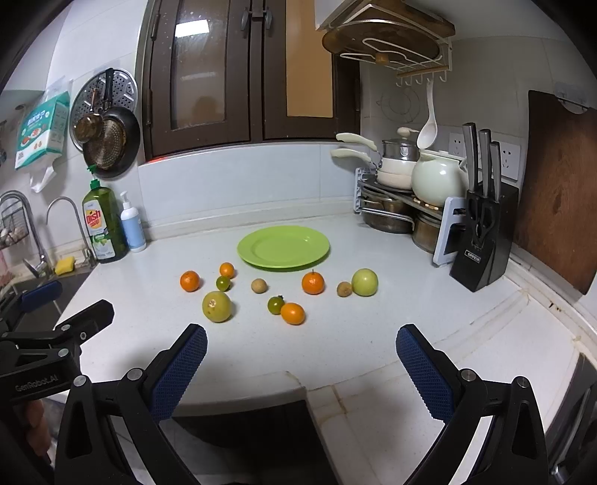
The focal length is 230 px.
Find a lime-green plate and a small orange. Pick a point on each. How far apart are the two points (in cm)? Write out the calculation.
Lime-green plate: pixel (276, 246), depth ≈ 56.9 cm
Small orange: pixel (293, 313), depth ≈ 33.3 cm
Difference in the image plane ≈ 12.0 cm
Depth difference = 56.9 − 33.3 = 23.6 cm
Straight-line distance = √(difference in the image plane² + depth difference²) = √(12.0² + 23.6²) = 26.5 cm
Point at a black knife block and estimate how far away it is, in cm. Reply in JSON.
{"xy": [481, 258], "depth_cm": 36.0}
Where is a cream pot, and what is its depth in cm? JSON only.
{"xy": [440, 177], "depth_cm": 41.8}
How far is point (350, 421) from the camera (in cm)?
20.1
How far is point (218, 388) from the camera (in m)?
0.238
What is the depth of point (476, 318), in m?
0.319
